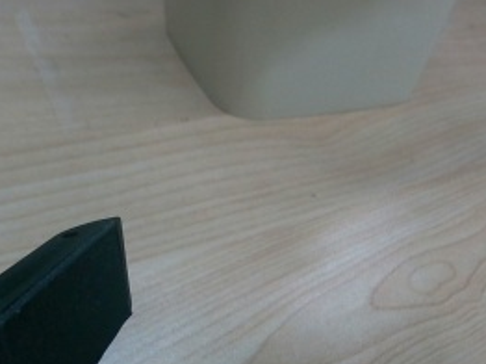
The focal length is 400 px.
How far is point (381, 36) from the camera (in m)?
0.21
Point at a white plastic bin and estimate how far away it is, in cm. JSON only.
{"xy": [288, 58], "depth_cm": 19.9}
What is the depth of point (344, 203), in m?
0.18
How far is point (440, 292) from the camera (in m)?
0.16
